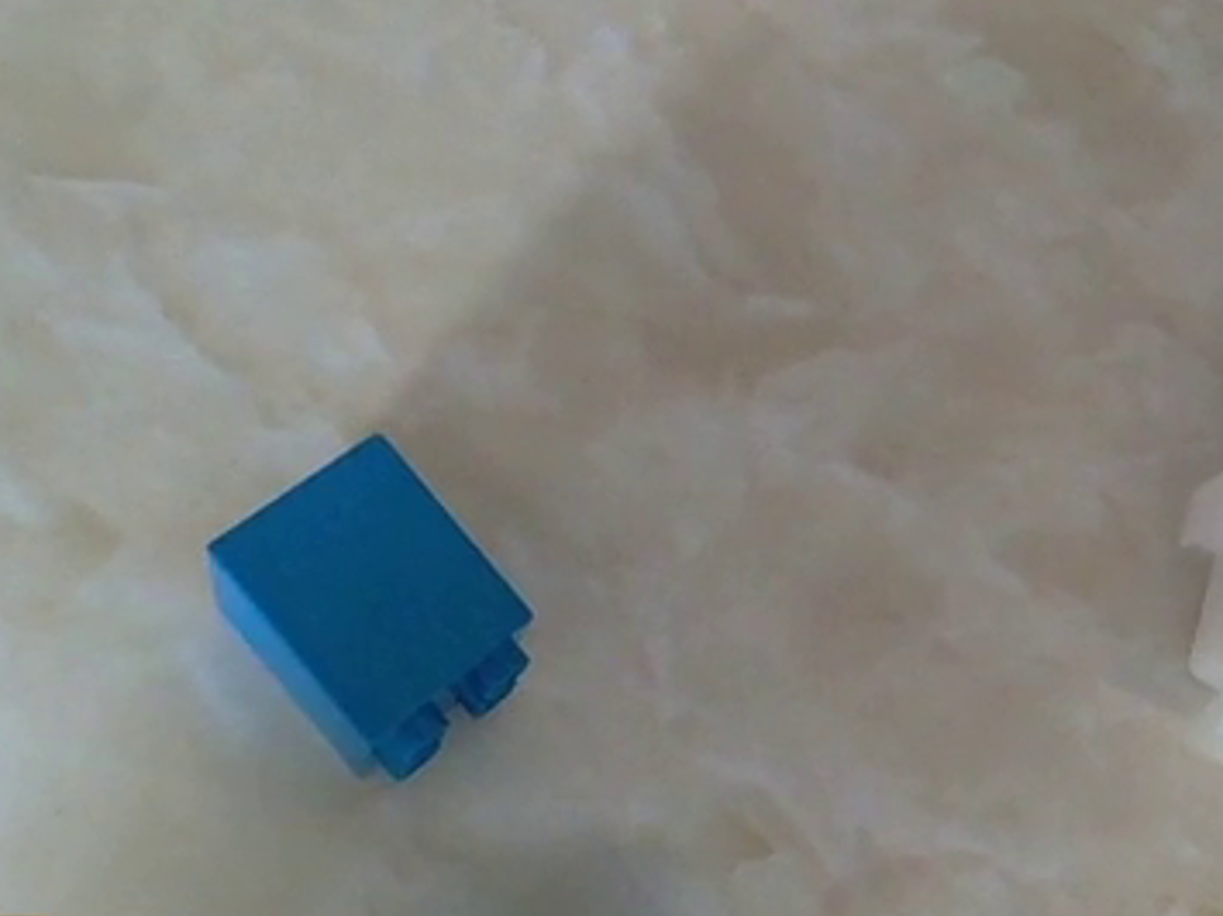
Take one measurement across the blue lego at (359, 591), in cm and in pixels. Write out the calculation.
Physical span ≈ 4.0 cm
Endpoints: (279, 496), (450, 699)
Span in the image = √((450 - 279)² + (699 - 496)²) = 265 px
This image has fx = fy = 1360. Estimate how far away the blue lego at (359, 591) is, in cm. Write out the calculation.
Depth = focal length × physical span / span in the image = 1360 × 4.0 / 265 = 20.5 cm
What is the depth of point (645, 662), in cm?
24.5
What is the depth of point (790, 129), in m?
0.297
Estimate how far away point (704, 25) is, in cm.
30.0
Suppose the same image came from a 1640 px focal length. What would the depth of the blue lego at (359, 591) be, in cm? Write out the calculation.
Depth = focal length × physical span / span in the image = 1640 × 4.0 / 265 = 24.8 cm
